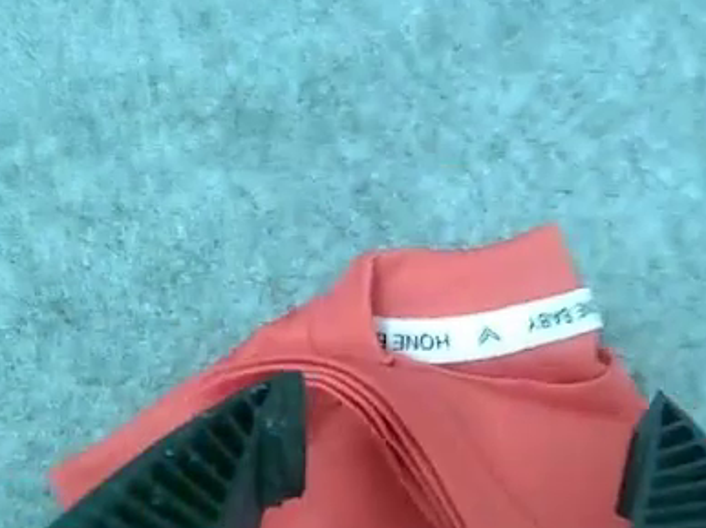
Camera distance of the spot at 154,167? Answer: About 20.4 centimeters from the camera.
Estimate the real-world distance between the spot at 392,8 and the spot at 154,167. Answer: About 7.5 centimeters apart.
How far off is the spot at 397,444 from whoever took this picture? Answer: Estimated at 16.2 centimeters.
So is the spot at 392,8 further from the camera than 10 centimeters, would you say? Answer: Yes.
